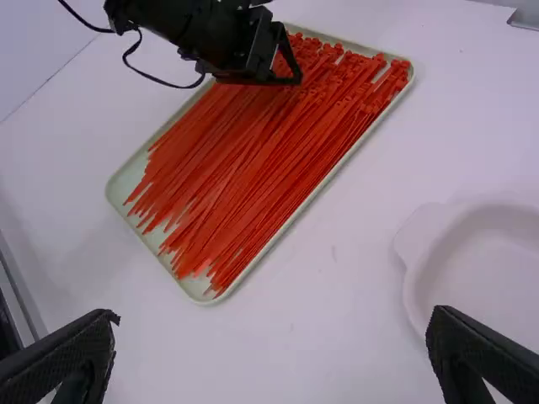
the white dish at pixel (468, 252) fingertip range: 26 centimetres
range to the tray at pixel (126, 178): 46 centimetres
the tray at pixel (126, 178) lateral position vs fingertips: Left by 20 centimetres
